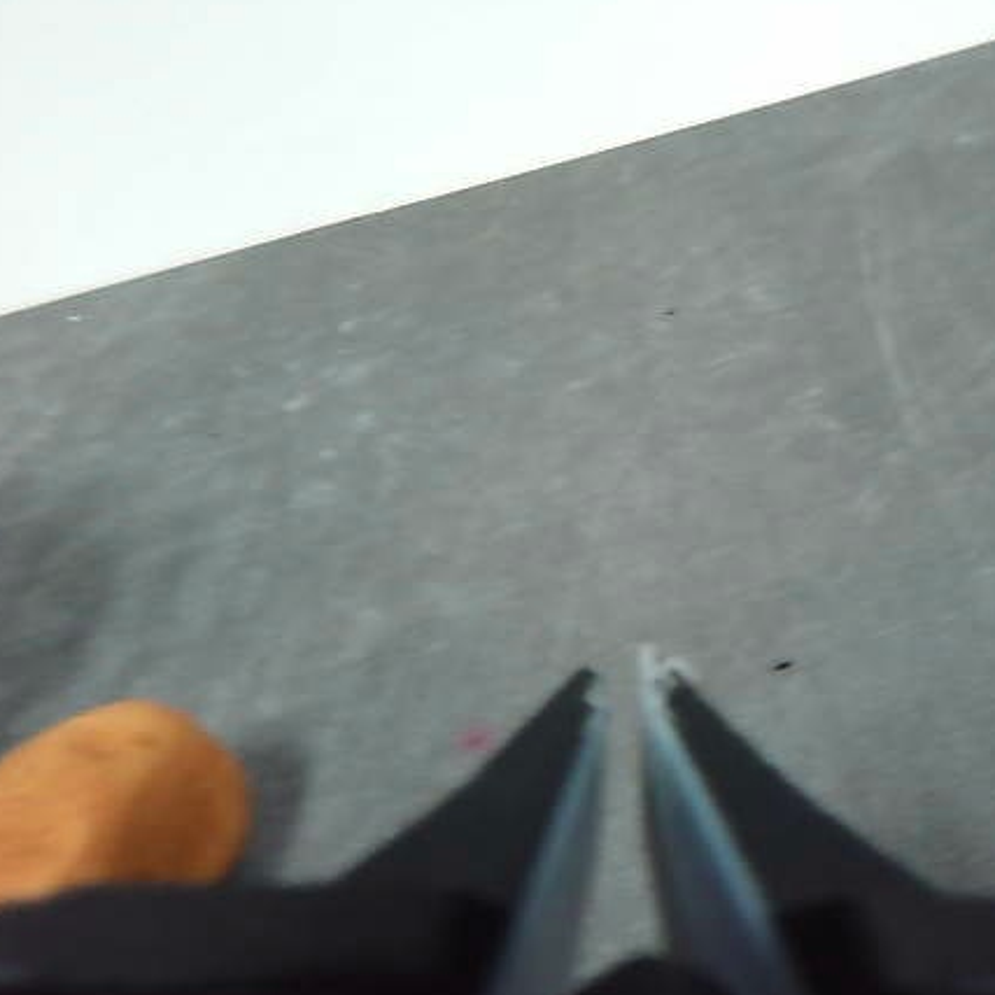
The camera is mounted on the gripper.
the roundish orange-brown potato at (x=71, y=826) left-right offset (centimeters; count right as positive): -12.4
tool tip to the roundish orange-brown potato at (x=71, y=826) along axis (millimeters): 75
